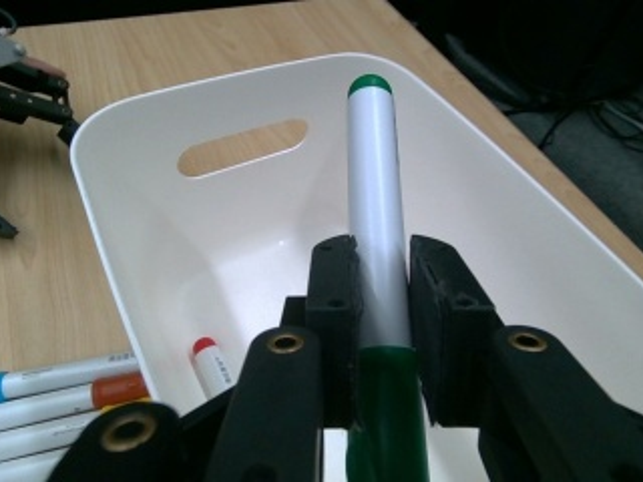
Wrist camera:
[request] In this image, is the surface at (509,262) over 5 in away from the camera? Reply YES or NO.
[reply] YES
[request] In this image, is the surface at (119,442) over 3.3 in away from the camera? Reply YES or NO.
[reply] NO
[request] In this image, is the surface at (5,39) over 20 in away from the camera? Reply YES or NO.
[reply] NO
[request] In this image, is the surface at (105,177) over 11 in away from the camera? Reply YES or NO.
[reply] NO
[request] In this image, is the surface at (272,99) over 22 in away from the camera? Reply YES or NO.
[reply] NO
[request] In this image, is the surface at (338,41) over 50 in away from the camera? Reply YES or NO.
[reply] NO
